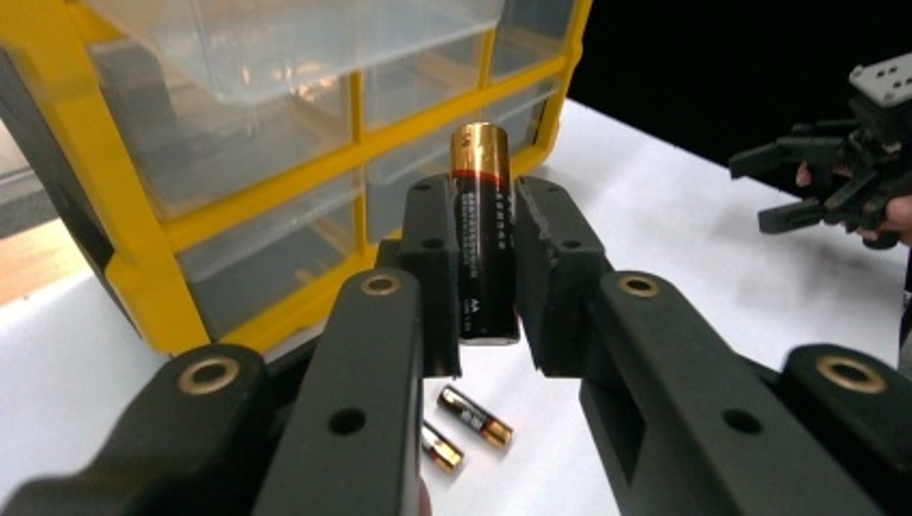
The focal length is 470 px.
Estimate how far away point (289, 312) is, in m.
0.30
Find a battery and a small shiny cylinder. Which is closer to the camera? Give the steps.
Battery: at (480, 149), depth: about 13.2 cm
Small shiny cylinder: at (454, 403), depth: about 28.6 cm
Comparison: 13.2 < 28.6
Answer: battery
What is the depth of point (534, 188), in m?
0.11
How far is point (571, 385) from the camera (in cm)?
31.6
